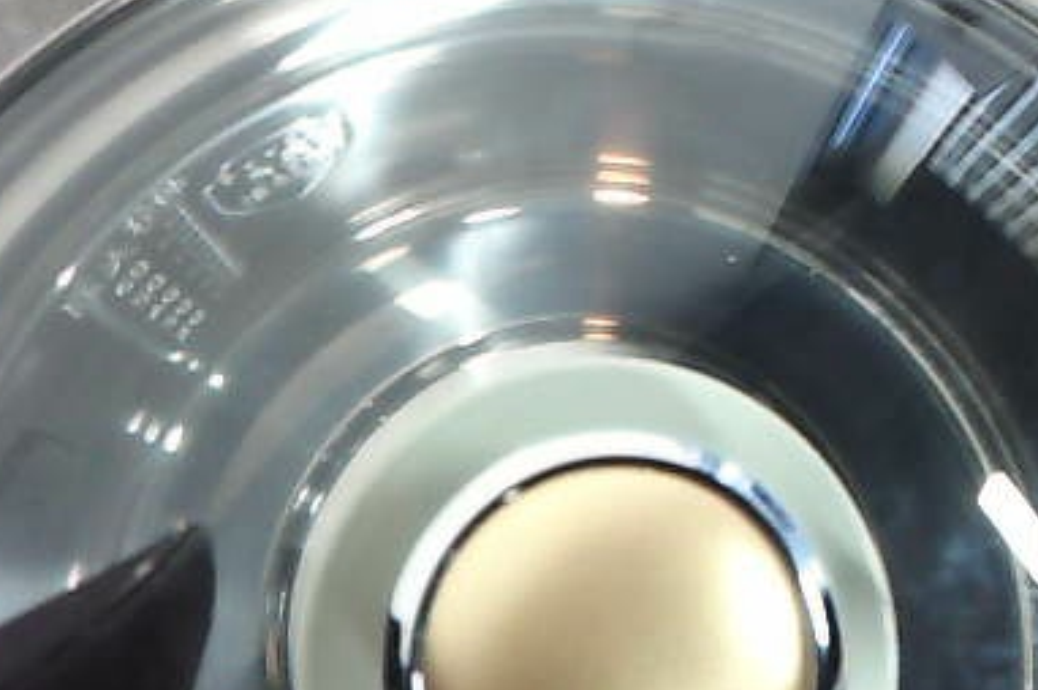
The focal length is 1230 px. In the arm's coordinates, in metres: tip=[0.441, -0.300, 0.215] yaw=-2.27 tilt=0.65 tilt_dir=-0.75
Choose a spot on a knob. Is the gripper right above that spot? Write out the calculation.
Knob: pixel (612, 666)
Spot straight below the gripper: (638, 611)
Offset right in the picture ≈ -0.003 m
Offset up in the picture ≈ -0.005 m
Picture right, in the arm's axes = (cos(yaw), sin(yaw)) = (cos(-2.27), sin(-2.27)) = (-0.644, -0.765)
Picture up, in the arm's axes = (-sin(yaw), cos(yaw)) = (0.765, -0.644)
Move = offset right × picture right + offset up × picture up = -0.003 × (-0.644, -0.765) + (-0.005) × (0.765, -0.644) = (-0.002, 0.006) m
New position = tip + move = (0.441, -0.300) + (-0.002, 0.006) = (0.439, -0.294) m
Length of the move = √((-0.002)² + 0.006²) = 0.006 m
Lined up (within 0.02 m)? 0.006 < 0.02, so yes
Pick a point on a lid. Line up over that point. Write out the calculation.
Lid: pixel (561, 202)
Spot straight below the gripper: (638, 611)
Offset right in the picture ≈ -0.011 m
Offset up in the picture ≈ 0.075 m
Picture right, in the arm's axes = (cos(yaw), sin(yaw)) = (cos(-2.27), sin(-2.27)) = (-0.644, -0.765)
Picture up, in the arm's axes = (-sin(yaw), cos(yaw)) = (0.765, -0.644)
Move = offset right × picture right + offset up × picture up = -0.011 × (-0.644, -0.765) + 0.075 × (0.765, -0.644) = (0.064, -0.040) m
New position = tip + move = (0.441, -0.300) + (0.064, -0.040) = (0.505, -0.340) m
Length of the move = √(0.064² + (-0.040)²) = 0.075 m
Lined up before moving (within 0.02 m)? 0.075 ≥ 0.02, so no
